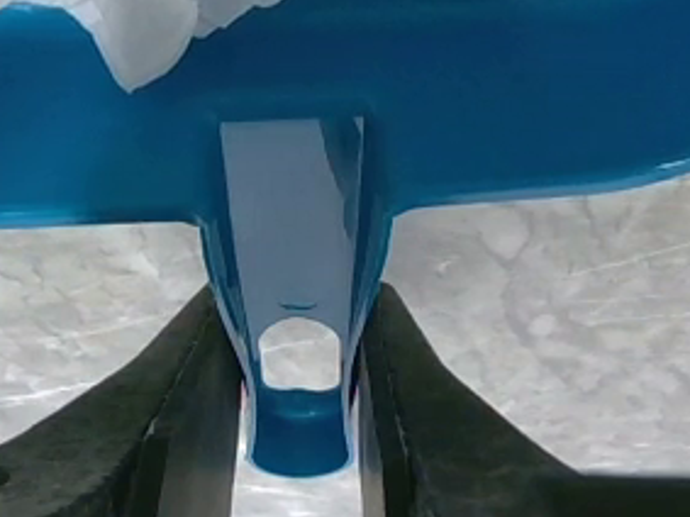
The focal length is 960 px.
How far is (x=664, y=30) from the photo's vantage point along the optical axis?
10.3 cm

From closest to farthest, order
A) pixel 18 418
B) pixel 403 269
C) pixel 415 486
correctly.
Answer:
pixel 415 486, pixel 403 269, pixel 18 418

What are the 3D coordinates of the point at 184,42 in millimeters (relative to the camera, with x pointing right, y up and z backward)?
(-17, 23, -100)

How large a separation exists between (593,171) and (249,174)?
37mm

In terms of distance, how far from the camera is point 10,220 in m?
0.098

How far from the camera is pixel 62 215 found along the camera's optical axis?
9.9cm

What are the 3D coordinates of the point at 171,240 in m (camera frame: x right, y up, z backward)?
(-0.028, 0.003, -0.153)

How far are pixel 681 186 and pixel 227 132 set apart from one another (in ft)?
0.269

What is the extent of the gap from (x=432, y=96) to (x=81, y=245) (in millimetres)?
72

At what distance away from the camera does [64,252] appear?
15.5 centimetres

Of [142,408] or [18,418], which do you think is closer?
[142,408]

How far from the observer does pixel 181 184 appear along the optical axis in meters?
0.102

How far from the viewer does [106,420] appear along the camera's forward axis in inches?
3.58

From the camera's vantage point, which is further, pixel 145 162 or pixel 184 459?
pixel 145 162

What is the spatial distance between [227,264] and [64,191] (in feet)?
0.078

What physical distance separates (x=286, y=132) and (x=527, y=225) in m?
0.066

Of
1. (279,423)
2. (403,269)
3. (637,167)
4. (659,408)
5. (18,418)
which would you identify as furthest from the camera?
(659,408)

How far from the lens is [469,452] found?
0.084 meters

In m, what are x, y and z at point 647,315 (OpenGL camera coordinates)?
(0.061, -0.011, -0.195)

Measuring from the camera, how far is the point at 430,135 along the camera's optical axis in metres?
0.103

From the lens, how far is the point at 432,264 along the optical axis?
16.8 cm

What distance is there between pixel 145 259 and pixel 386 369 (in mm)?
65

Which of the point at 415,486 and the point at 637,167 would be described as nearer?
the point at 415,486
